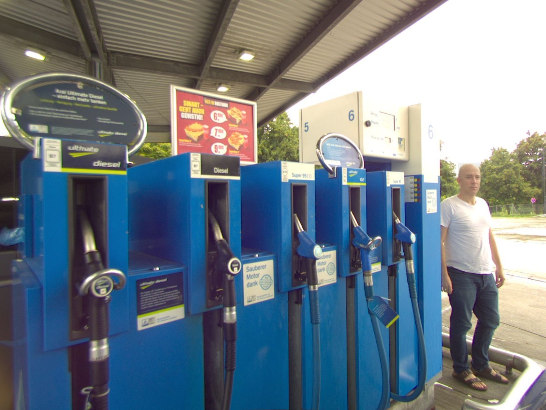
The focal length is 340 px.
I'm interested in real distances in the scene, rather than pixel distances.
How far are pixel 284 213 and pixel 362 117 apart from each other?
71 centimetres

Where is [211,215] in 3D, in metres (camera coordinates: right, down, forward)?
(-0.33, 0.05, 1.85)

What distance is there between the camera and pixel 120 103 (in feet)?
3.42

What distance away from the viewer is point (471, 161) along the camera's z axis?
2.83 m

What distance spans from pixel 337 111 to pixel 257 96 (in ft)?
2.43

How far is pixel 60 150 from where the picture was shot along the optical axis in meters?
2.13

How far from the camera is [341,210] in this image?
2.22 metres

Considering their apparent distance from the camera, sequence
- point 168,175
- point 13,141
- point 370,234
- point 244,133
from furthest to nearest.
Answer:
point 168,175 > point 370,234 > point 13,141 > point 244,133

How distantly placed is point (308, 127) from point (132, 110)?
139 cm

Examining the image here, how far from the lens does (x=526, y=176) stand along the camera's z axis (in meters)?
46.5

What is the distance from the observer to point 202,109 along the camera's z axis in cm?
131

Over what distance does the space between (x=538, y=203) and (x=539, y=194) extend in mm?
3152

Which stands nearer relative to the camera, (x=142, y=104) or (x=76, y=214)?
(x=142, y=104)

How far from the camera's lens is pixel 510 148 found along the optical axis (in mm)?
51855

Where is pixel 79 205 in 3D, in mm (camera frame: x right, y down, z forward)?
(-864, 1, 1545)

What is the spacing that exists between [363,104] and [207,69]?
843 millimetres

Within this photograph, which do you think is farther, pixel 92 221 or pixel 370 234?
pixel 370 234

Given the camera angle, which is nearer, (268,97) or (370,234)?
(268,97)

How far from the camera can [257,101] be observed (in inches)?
59.4

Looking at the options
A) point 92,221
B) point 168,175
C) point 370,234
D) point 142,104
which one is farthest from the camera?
point 168,175

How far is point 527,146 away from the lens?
159 feet

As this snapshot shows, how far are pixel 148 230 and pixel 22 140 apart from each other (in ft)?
2.90

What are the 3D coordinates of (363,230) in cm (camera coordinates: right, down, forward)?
(478, 130, 1760)
